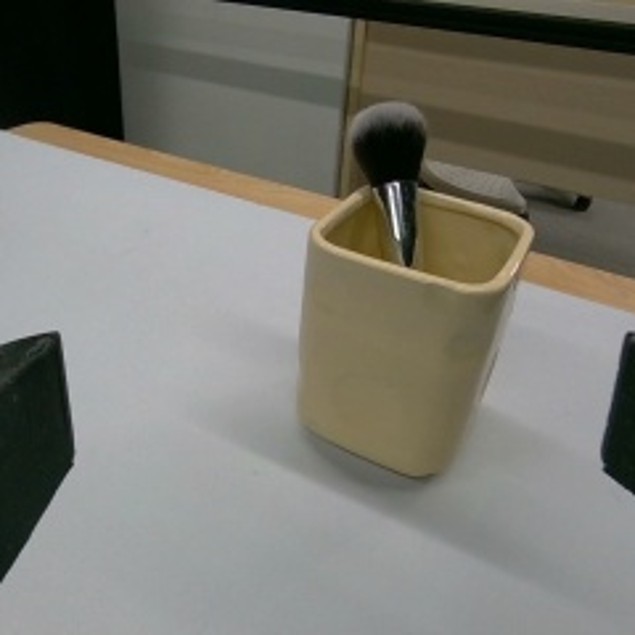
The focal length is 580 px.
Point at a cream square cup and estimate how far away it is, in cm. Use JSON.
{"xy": [400, 324], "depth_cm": 21.9}
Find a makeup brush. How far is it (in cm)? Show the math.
Position in the image: (390, 125)
Edge pixels: (387, 101), (387, 247)
Apparent size = 247 − 101 = 146 px
Physical size ≈ 6.5 cm
Distance = focal length × physical size / apparent size = 580 × 6.5 / 146 = 25.8 cm
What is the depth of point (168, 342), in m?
0.347
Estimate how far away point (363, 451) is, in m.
0.264
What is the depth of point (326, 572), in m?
0.228
